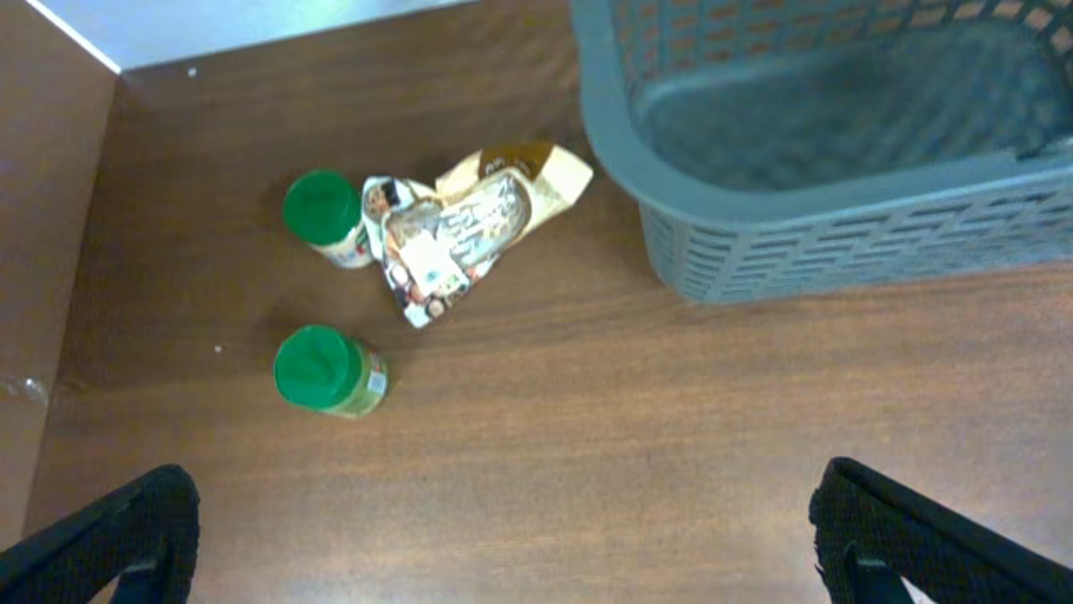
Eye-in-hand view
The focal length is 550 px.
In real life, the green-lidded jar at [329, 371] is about 97 millimetres long.
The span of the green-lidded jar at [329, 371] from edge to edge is 62 millimetres.
